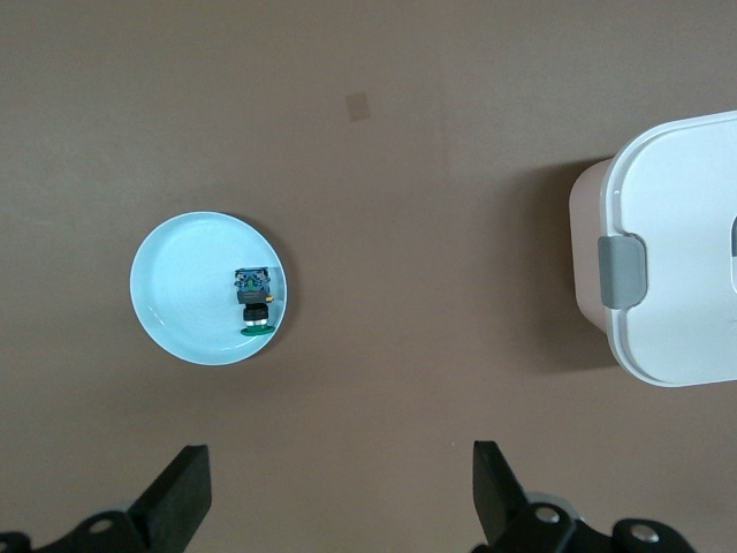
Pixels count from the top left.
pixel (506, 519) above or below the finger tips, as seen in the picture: below
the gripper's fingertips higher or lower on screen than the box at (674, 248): lower
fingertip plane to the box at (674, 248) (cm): 22.5
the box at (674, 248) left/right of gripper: right
